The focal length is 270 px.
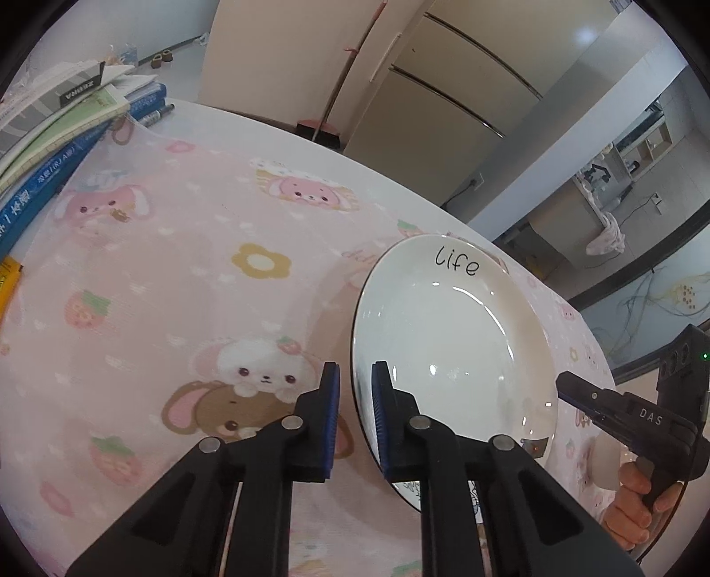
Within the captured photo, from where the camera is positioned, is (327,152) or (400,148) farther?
(400,148)

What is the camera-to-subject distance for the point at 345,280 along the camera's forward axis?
0.532 feet

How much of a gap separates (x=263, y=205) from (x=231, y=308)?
0.074m

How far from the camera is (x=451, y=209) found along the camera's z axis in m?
1.490

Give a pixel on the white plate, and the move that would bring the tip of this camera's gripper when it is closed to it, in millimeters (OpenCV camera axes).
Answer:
(452,341), offset (67, -6, 45)

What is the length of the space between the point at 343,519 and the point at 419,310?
0.435ft

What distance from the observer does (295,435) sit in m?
0.071

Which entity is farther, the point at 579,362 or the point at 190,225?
the point at 579,362

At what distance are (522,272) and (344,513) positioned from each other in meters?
0.305

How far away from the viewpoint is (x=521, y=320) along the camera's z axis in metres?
0.203

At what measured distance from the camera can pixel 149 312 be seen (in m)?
0.104

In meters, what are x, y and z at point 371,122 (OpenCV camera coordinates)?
(0.061, -0.637, 0.830)

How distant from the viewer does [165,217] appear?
0.415 ft

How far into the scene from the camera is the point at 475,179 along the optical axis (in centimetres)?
132.1

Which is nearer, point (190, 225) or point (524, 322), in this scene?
point (190, 225)

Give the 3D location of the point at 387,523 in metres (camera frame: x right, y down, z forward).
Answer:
(0.017, 0.116, 0.105)

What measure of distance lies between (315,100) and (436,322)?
1.338m

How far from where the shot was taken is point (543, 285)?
29.9 centimetres

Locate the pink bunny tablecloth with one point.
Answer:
(177, 266)
